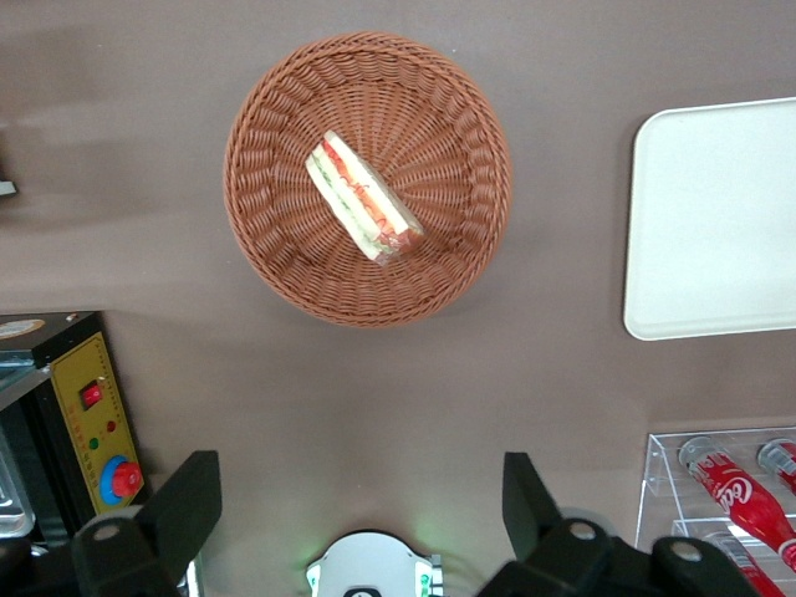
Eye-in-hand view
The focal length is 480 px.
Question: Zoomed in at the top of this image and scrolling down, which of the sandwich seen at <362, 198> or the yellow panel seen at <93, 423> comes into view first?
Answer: The sandwich

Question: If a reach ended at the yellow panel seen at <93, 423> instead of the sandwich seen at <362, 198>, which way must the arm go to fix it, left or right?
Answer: Right

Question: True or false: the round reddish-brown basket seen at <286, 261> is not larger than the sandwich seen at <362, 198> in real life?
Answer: False

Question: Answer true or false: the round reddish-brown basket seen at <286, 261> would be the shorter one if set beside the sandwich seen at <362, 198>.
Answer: False

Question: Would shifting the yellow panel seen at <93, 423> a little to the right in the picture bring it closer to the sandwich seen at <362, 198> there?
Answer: Yes

